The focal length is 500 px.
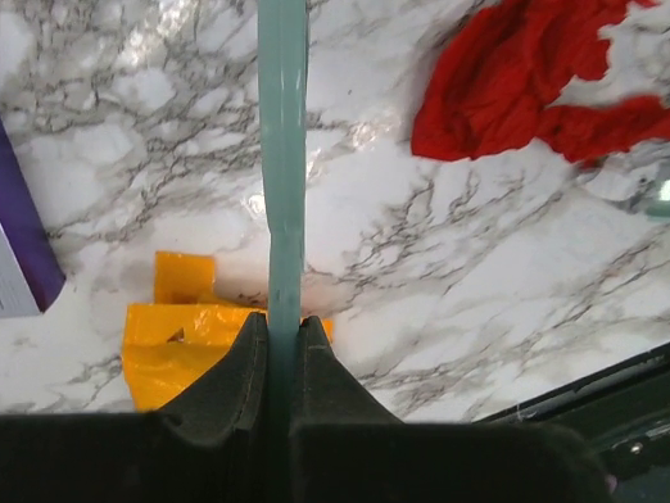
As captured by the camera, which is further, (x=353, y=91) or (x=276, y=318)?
(x=353, y=91)

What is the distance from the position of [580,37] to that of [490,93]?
1.91 inches

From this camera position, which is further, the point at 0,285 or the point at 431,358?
the point at 431,358

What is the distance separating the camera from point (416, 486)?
0.120 feet

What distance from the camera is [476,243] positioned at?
334 millimetres

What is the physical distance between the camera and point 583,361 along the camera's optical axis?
0.401 m

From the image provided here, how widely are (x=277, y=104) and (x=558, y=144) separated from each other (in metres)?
0.224

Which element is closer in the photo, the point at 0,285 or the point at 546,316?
the point at 0,285

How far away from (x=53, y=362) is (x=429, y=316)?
284 mm

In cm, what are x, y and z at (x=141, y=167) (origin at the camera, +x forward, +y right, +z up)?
(29.0, -11.4, 4.9)

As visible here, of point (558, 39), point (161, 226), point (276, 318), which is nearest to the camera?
point (276, 318)

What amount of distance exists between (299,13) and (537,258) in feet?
0.924

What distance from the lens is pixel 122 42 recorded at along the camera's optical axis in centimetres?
25.4

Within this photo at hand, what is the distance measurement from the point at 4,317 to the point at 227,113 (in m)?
0.183

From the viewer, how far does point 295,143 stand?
0.116 m

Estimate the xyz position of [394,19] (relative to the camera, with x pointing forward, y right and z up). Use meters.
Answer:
(0.258, 0.030, 0.118)

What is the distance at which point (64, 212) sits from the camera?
30.2cm

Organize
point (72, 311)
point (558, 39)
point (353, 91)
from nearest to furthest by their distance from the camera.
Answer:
point (558, 39) → point (353, 91) → point (72, 311)

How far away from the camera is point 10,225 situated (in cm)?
27.1

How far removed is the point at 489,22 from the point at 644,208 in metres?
0.165

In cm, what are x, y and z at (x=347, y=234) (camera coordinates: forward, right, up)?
(32.4, 0.8, 1.1)

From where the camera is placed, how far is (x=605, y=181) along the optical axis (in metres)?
0.315

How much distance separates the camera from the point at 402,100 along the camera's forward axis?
28.1 cm
